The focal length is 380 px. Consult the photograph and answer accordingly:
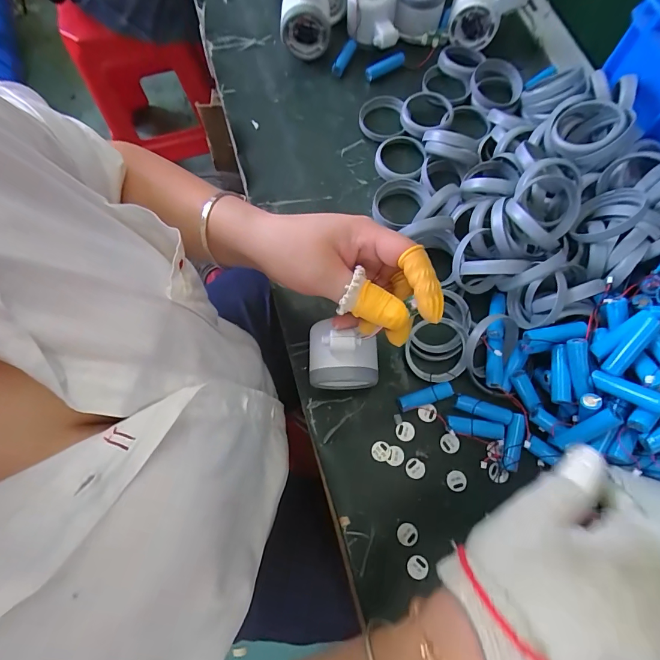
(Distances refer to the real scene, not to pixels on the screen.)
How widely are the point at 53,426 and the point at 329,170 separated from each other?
349mm

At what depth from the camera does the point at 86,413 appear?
180mm

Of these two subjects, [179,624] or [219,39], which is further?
[219,39]

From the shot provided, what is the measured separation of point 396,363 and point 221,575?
216 millimetres

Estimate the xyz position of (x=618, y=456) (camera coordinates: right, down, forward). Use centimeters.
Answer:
(21.7, 9.5, 28.2)

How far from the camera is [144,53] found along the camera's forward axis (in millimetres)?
834

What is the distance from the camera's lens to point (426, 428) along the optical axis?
0.335 m

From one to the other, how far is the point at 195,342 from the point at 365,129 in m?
0.321

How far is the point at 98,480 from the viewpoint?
0.162m

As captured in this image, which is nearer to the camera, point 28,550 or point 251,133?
point 28,550

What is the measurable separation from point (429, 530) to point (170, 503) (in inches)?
8.62

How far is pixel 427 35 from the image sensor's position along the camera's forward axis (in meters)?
0.418

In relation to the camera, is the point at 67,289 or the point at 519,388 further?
the point at 519,388

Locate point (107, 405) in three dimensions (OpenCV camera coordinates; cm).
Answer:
(-10.9, 3.7, 18.4)

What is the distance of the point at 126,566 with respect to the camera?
0.529ft

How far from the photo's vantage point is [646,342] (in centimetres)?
27.4

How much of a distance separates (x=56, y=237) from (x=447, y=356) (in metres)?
0.304

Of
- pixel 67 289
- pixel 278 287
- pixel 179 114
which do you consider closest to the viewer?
pixel 67 289

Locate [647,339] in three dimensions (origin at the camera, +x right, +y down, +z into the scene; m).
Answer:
(0.230, 0.007, 0.272)

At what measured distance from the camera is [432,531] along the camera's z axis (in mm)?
309

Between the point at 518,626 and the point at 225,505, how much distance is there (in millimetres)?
161

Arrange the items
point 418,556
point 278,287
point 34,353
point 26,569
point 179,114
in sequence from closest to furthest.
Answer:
point 26,569
point 34,353
point 418,556
point 278,287
point 179,114

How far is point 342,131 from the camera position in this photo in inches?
16.78
